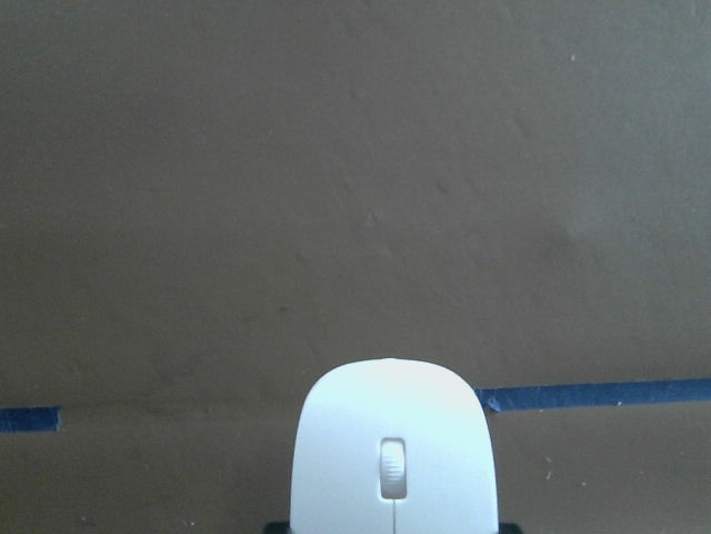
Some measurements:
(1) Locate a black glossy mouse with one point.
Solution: No black glossy mouse in this image.
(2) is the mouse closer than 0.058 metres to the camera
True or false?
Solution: False.
